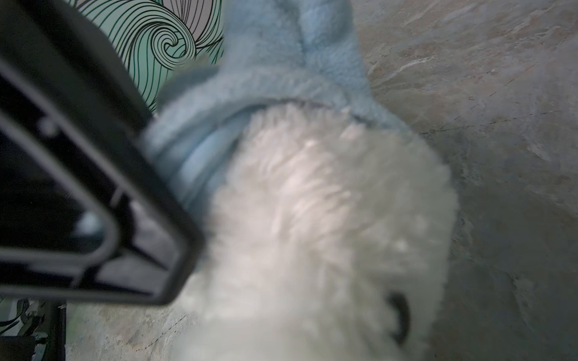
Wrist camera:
Input: Distance of the surface at (529, 242) from the lens? (in centimetres) Tell me briefly.
Output: About 11.7cm from the camera.
Input: how far is the surface at (529, 242) from the surface at (150, 24) in real life
(in centimetres) Tell me briefly.
Output: About 72.2cm, straight-line.
Input: Looking at this photo, what's the depth of the surface at (519, 277)? (in centimetres) Tell me briefly.
Output: 11.3cm or so.
Input: What's the distance to the surface at (499, 229) from the camera position? (in centimetres) Tell me briefly.
Output: Roughly 12.6cm.
